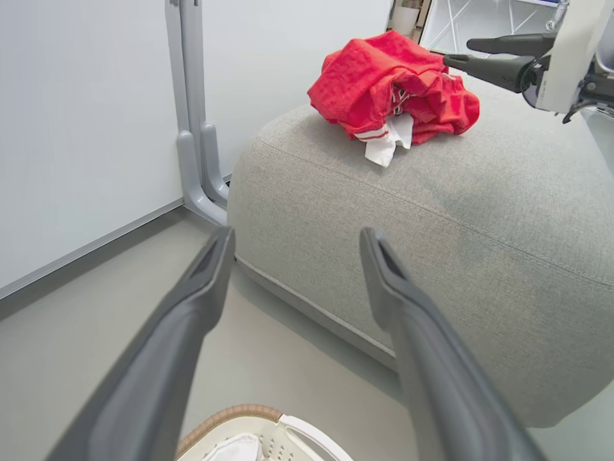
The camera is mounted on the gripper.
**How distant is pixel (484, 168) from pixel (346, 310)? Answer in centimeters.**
Close to 26.1cm.

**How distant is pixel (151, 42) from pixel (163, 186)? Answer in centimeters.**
Close to 27.9cm.

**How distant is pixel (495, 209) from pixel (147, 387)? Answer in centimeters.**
Close to 38.8cm.

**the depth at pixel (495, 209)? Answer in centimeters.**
It's 35.6cm away.

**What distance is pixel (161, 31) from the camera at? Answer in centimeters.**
Roughly 50.7cm from the viewpoint.

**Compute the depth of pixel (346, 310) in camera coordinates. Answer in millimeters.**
The depth is 454mm.

